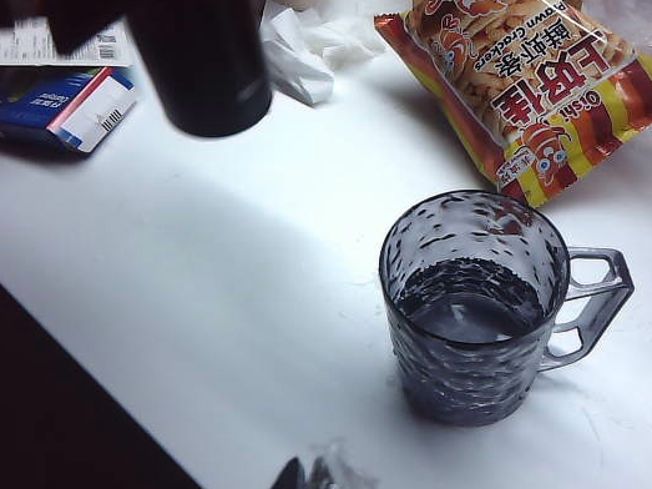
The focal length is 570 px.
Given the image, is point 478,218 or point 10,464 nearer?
point 478,218

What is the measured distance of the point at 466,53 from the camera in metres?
0.36

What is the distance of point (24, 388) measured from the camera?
34.1 centimetres

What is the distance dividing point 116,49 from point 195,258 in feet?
0.75

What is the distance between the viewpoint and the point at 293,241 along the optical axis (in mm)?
371

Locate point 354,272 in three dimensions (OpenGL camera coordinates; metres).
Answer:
(0.018, -0.017, -0.349)

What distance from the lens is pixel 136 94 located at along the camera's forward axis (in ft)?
1.59

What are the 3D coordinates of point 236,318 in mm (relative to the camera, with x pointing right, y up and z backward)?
(-54, -44, -344)

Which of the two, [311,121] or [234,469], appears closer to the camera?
[234,469]

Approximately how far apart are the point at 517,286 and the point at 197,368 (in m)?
0.18

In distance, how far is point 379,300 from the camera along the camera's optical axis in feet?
1.10

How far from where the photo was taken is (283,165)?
0.41 metres

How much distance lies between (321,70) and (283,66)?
32mm

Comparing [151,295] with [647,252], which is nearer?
[647,252]

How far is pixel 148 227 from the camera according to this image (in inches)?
15.70

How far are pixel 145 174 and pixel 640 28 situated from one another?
0.35 metres

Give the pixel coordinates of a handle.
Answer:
(591, 305)

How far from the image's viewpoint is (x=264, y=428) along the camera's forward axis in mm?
302
